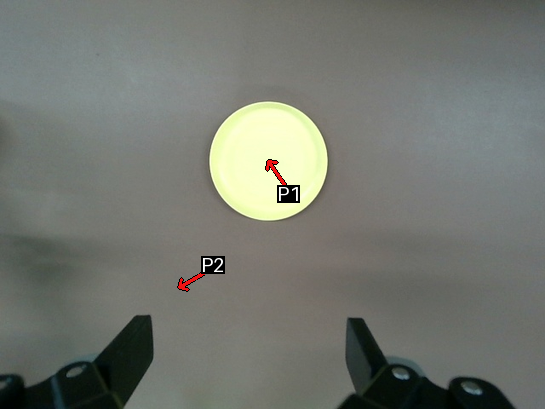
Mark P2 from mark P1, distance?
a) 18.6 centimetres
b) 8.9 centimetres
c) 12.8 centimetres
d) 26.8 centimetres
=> d) 26.8 centimetres
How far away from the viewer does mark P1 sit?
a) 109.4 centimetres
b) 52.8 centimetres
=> b) 52.8 centimetres
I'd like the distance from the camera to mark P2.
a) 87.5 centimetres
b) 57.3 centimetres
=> b) 57.3 centimetres
